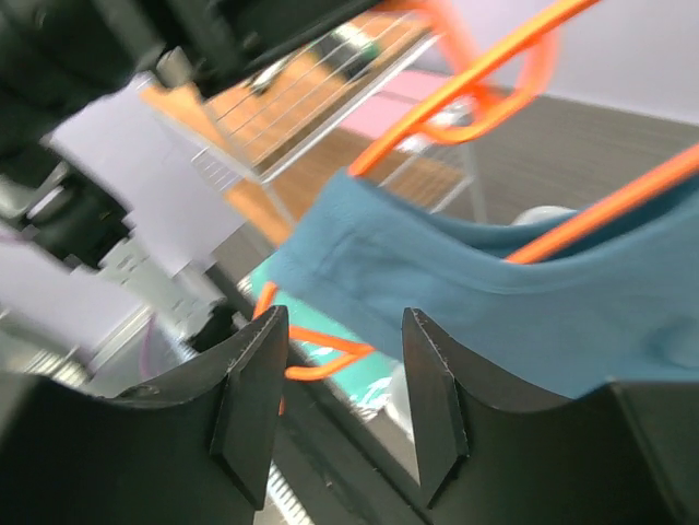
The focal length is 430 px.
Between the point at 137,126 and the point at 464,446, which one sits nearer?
the point at 464,446

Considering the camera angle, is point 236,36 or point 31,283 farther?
point 31,283

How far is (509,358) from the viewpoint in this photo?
23.5 centimetres

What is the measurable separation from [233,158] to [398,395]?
1.074 feet

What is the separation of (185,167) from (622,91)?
83.8cm

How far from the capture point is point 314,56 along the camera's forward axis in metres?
0.373

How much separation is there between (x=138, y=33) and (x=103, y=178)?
0.774m

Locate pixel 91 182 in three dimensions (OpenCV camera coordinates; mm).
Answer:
(-268, -82, 437)

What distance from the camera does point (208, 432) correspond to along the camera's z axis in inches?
2.64

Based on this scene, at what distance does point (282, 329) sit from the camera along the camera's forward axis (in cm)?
13.3

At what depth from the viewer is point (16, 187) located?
1.113 feet

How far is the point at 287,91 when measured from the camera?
358 millimetres

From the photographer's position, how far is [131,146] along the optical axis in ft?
2.592

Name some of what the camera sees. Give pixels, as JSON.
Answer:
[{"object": "thin orange plastic hanger", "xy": [459, 95]}]

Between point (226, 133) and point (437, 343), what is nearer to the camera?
point (437, 343)

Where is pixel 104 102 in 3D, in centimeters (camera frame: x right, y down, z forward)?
(-42.6, -27.5, 73.1)

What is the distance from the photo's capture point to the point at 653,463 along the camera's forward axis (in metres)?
0.031

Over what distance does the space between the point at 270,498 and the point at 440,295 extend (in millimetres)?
518
